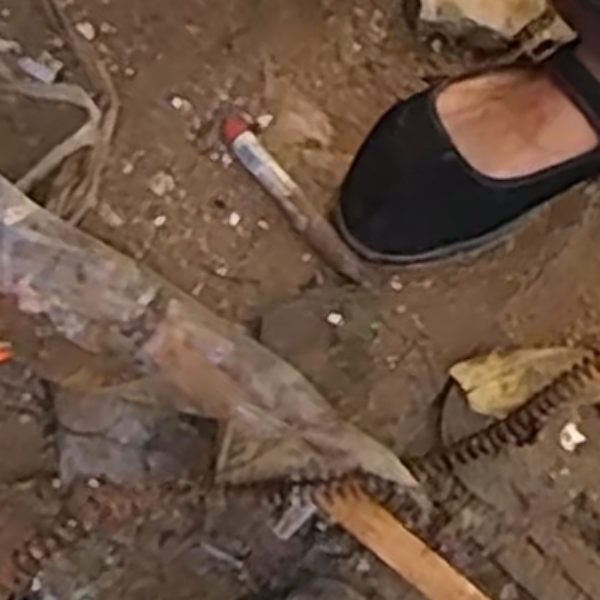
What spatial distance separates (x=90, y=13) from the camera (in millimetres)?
682

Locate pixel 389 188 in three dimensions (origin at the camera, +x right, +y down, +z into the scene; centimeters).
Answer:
(4.8, -5.9, 60.3)

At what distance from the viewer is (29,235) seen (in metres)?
0.564

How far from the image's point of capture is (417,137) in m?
0.616

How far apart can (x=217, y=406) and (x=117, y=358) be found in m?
0.061

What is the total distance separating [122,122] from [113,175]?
35mm

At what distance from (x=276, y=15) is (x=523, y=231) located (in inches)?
8.04

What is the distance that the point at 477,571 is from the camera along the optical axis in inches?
21.54

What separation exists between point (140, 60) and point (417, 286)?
212 millimetres

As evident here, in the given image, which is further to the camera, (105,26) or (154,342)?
(105,26)

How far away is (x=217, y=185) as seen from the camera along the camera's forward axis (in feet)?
2.075

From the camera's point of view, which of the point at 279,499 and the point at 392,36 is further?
the point at 392,36

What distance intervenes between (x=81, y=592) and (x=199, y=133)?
0.847ft

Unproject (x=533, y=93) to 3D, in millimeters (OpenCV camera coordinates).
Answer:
(126, -112, 606)

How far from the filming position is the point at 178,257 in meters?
0.614

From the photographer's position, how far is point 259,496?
52.4 centimetres

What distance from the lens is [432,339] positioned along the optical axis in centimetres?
59.6

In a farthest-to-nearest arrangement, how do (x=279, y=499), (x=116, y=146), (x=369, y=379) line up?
(x=116, y=146) → (x=369, y=379) → (x=279, y=499)

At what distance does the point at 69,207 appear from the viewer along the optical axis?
618mm

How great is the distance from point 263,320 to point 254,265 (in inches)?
1.44

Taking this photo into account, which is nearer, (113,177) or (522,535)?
(522,535)

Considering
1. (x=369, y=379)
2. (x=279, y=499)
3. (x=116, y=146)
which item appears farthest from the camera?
(x=116, y=146)

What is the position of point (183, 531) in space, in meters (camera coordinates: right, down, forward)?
(-0.055, 0.112, 0.554)
